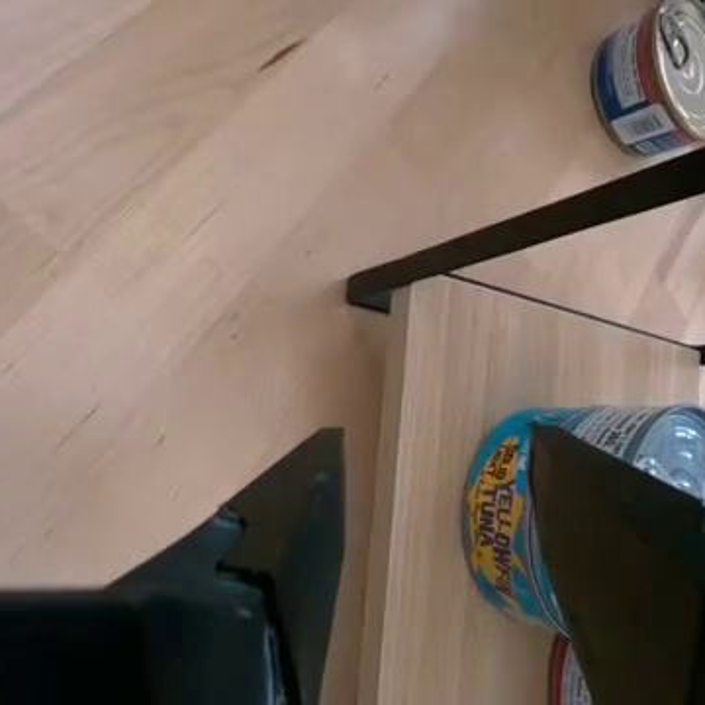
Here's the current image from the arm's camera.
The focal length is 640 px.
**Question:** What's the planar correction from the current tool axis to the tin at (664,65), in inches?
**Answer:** Move 6.1in to the right and 3.1in up.

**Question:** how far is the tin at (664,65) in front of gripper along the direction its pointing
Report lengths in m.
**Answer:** Something like 0.287m.

